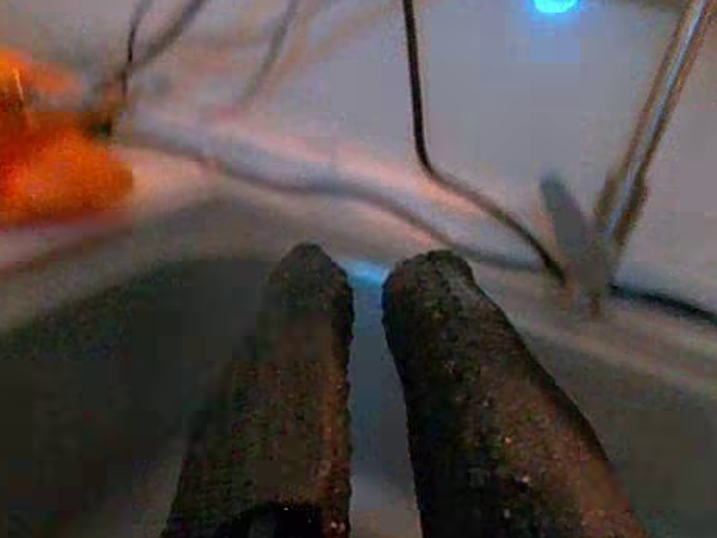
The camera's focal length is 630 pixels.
Q1. I'm checking: the spot at pixel (450, 524) further than 1 in from the camera?
(a) Yes
(b) No
A1. a

Q2. I'm checking: the spot at pixel (408, 342) further than 1.7 in from the camera?
(a) No
(b) Yes
A2. b

Q3. I'm checking: the spot at pixel (207, 411) further than 1.2 in from the camera?
(a) No
(b) Yes
A3. b

Q4. I'm checking: the spot at pixel (467, 311) further than 5 in from the camera?
(a) No
(b) Yes
A4. a

Q5. I'm checking: the spot at pixel (234, 188) further than 11 in from the camera?
(a) Yes
(b) No
A5. a

Q6. I'm checking: the spot at pixel (263, 92) further than 10 in from the camera?
(a) No
(b) Yes
A6. b

